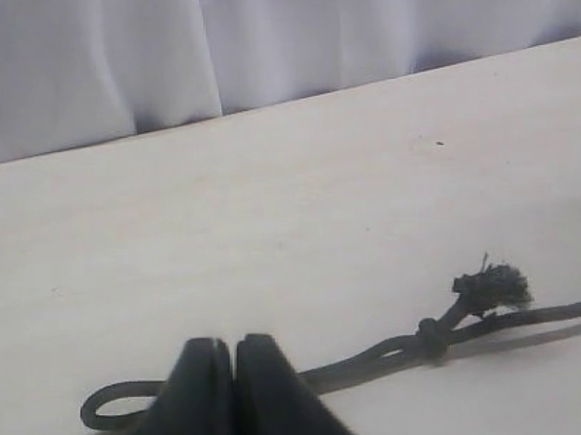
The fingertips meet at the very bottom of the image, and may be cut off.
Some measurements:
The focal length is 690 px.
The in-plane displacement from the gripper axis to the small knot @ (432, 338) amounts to 10.9 centimetres right and 11.3 centimetres down.
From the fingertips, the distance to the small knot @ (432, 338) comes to 27.9 centimetres.
